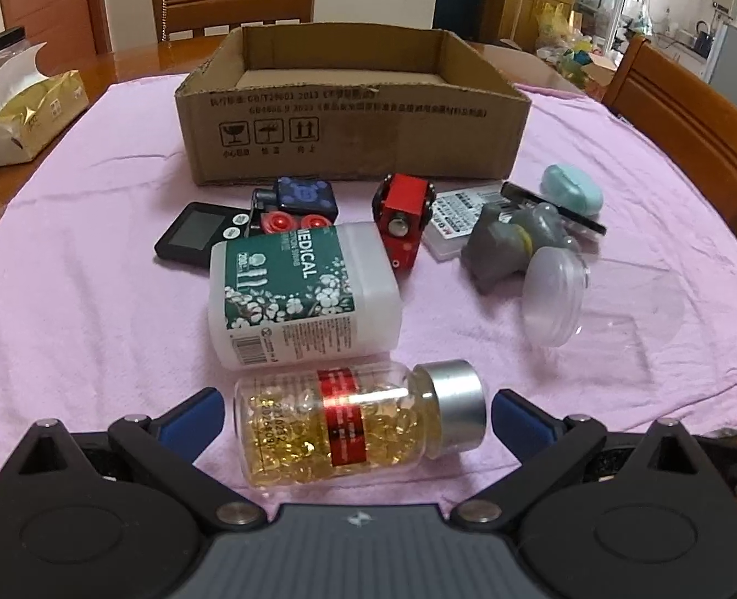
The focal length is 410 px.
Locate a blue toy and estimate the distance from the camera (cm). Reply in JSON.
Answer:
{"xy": [303, 195], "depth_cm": 23.1}

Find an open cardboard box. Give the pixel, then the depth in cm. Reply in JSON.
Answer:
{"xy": [353, 107], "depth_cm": 25.0}

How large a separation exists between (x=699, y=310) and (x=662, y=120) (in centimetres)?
44.2

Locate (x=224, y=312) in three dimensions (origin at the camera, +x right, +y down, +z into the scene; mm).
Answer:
(-60, 6, 163)

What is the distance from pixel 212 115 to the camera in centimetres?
23.9

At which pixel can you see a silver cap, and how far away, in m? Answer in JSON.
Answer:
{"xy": [459, 408], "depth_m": 0.142}

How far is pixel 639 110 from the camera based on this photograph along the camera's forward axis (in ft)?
1.74

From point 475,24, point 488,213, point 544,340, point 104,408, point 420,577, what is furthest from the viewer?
point 475,24

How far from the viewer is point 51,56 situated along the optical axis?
3.847ft

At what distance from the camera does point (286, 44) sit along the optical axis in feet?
1.34

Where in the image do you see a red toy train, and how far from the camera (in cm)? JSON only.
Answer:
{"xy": [399, 225], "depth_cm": 20.1}

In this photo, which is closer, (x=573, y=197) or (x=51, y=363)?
(x=51, y=363)

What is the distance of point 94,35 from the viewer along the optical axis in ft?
4.81

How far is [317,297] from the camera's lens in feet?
0.56

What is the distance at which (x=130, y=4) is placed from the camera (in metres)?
1.46

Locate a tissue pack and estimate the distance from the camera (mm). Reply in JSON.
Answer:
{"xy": [28, 112], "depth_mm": 287}

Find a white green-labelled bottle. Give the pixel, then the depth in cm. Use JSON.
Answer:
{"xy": [303, 294], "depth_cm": 17.0}

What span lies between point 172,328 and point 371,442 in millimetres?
131

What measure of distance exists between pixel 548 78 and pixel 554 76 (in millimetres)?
27

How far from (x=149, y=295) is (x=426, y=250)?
171 millimetres

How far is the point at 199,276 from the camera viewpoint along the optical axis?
0.23 metres

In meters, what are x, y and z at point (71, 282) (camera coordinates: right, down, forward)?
(-0.191, -0.010, 0.213)

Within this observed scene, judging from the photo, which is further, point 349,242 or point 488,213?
point 488,213
